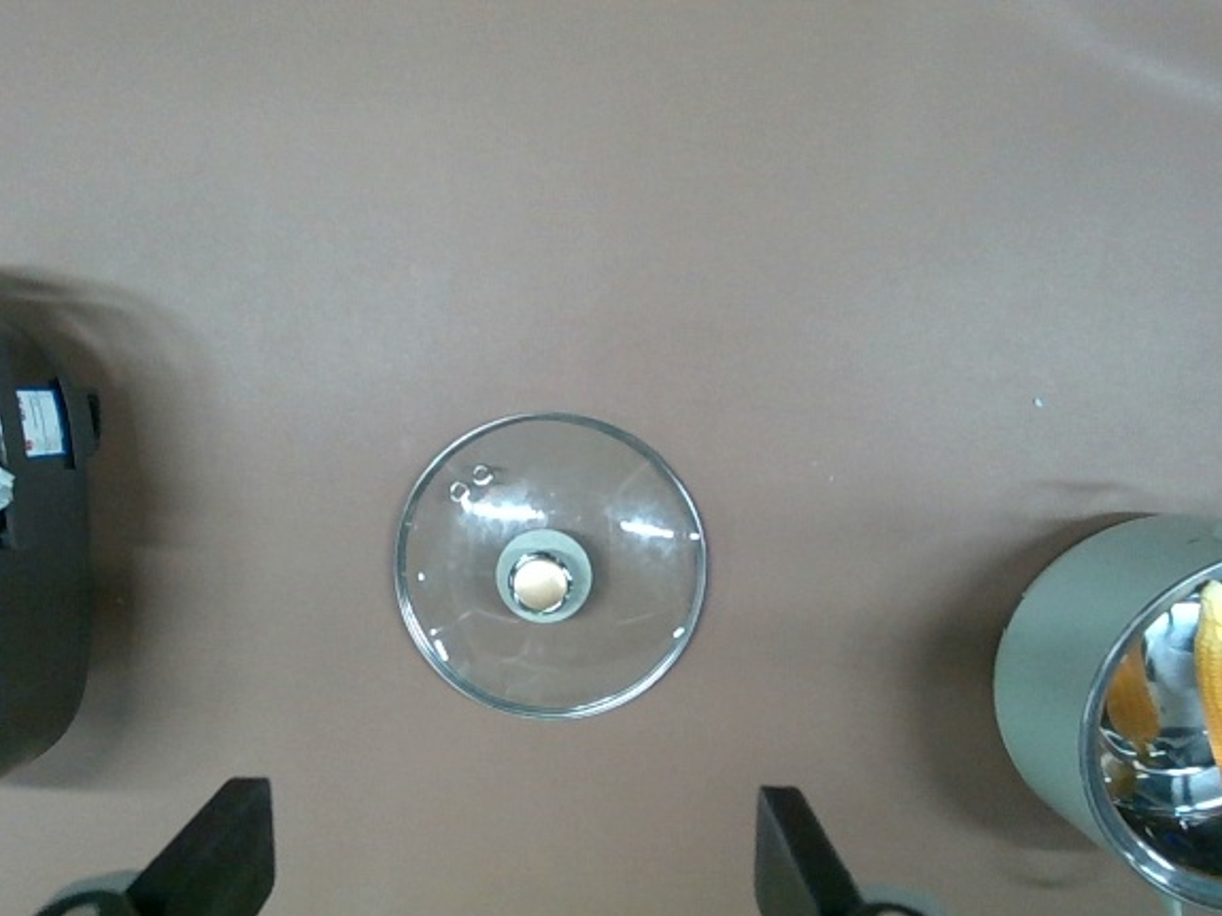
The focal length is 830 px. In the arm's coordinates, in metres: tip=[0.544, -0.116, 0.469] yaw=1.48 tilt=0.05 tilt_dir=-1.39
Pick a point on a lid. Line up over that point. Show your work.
Lid: at (549, 547)
Where the gripper would land: (585, 537)
Offset right in the picture ~ -0.025 m
Offset up in the picture ~ -0.001 m
Picture right, in the arm's axes = (cos(yaw), sin(yaw)) = (cos(1.48), sin(1.48)) = (0.091, 0.996)
Picture up, in the arm's axes = (-sin(yaw), cos(yaw)) = (-0.996, 0.091)
Move = offset right * picture right + offset up * picture up = -0.025 * (0.091, 0.996) + (-0.001) * (-0.996, 0.091) = (-0.001, -0.025) m
New position = tip + move = (0.544, -0.116) + (-0.001, -0.025) = (0.543, -0.141) m
Distance to move = sqrt((-0.001)**2 + (-0.025)**2) = 0.025 m
Lined up already (within 0.02 m)? 0.025 >= 0.02, so no
